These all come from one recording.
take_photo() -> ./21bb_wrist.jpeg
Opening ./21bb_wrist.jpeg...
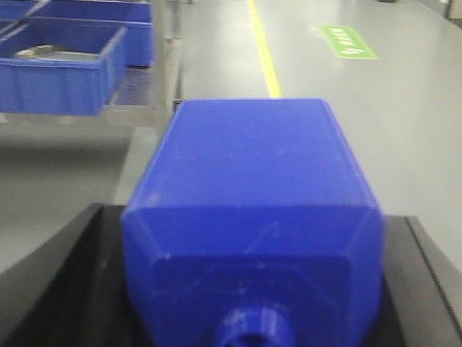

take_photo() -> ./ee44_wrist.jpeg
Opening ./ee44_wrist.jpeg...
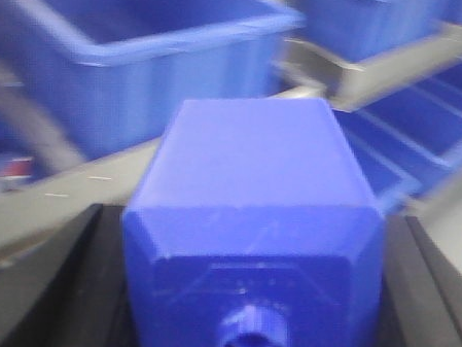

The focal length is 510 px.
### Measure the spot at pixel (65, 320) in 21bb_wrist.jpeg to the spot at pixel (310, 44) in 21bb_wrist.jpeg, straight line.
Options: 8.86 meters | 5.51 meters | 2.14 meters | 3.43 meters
3.43 meters

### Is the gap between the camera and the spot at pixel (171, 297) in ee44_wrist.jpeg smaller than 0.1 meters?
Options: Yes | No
Yes

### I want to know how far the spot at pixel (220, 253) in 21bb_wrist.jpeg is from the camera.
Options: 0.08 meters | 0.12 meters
0.08 meters

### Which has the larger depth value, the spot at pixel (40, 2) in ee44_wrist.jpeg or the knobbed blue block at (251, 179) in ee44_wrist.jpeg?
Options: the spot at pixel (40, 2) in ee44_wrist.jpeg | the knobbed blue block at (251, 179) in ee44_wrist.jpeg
the spot at pixel (40, 2) in ee44_wrist.jpeg

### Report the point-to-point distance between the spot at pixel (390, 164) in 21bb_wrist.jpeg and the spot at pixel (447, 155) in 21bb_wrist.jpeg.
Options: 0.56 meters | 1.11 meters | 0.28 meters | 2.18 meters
0.28 meters

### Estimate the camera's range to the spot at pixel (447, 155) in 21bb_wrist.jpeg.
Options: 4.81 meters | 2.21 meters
2.21 meters

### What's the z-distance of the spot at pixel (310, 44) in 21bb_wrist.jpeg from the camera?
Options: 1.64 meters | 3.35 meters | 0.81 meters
3.35 meters

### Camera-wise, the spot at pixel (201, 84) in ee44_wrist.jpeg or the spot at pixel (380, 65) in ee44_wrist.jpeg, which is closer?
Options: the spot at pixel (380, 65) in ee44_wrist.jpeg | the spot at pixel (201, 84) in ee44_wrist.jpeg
the spot at pixel (201, 84) in ee44_wrist.jpeg

